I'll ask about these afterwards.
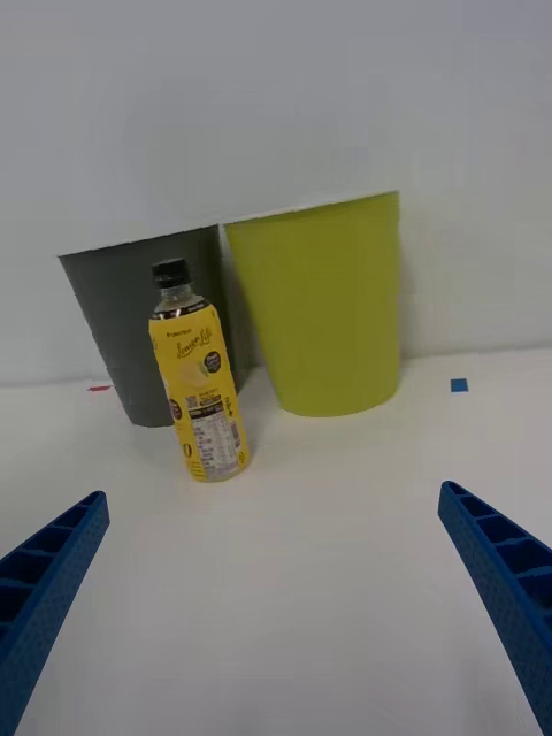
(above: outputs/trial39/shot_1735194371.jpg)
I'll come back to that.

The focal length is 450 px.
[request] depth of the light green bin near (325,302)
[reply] 46.0 centimeters.
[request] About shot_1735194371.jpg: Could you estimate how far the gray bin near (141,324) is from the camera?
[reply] 51.1 centimeters.
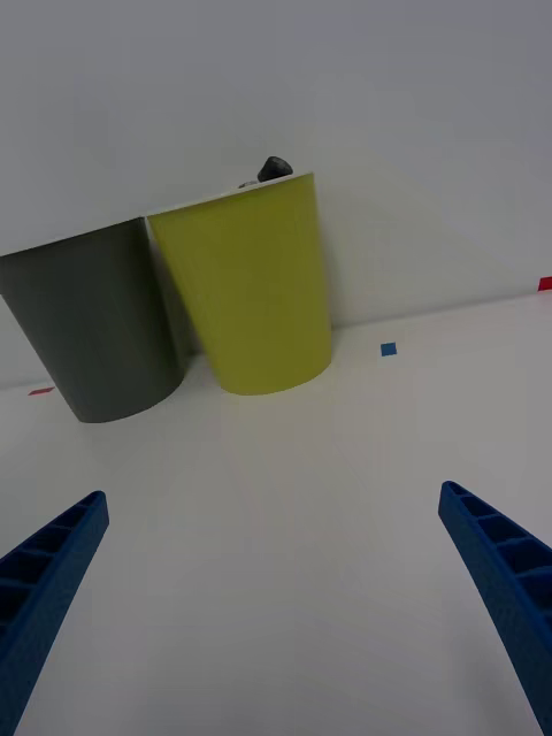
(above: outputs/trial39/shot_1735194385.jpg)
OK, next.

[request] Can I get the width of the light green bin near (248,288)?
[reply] 17.2 centimeters.
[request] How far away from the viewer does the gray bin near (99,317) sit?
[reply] 51.7 centimeters.
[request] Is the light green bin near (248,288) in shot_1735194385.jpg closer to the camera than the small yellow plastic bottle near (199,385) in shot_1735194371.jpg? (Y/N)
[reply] N.
